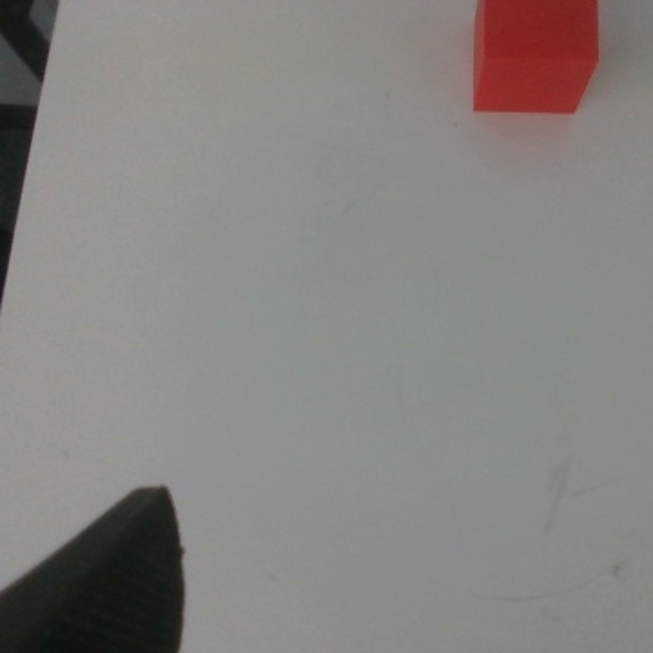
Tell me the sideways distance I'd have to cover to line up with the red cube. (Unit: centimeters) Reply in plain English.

Best guess: 4.9 centimetres to the right.

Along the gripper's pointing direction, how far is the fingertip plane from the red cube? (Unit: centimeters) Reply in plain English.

About 27.2 centimetres, forward only.

